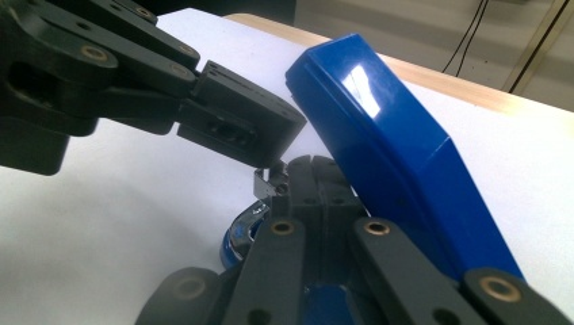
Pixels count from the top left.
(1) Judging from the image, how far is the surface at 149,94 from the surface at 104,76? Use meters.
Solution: 0.014
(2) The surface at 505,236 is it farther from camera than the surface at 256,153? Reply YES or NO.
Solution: YES.
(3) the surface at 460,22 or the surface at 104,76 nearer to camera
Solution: surface at 104,76
